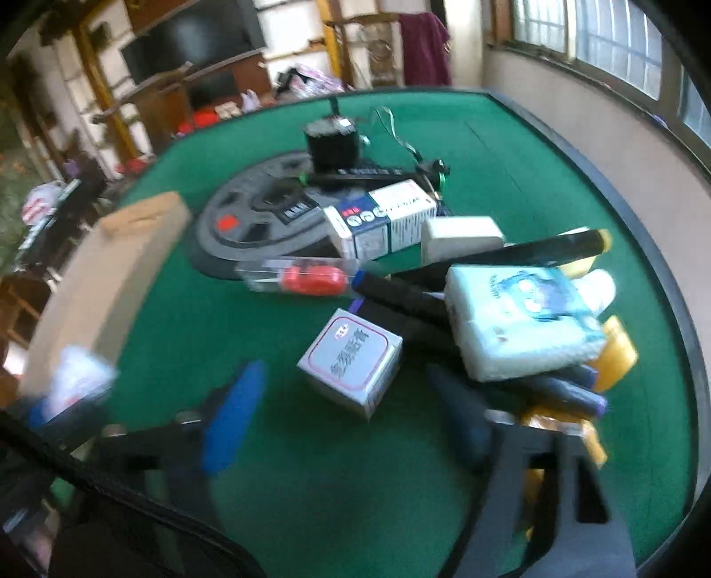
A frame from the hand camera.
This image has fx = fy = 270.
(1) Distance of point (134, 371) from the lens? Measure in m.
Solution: 0.176 meters
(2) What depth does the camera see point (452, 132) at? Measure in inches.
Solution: 12.5 inches
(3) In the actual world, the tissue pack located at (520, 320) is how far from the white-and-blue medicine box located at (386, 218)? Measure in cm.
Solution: 11.1 centimeters
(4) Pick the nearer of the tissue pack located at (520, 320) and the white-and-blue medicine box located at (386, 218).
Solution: the tissue pack
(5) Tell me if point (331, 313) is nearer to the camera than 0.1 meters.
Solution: no
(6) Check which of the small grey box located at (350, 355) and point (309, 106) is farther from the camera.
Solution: point (309, 106)
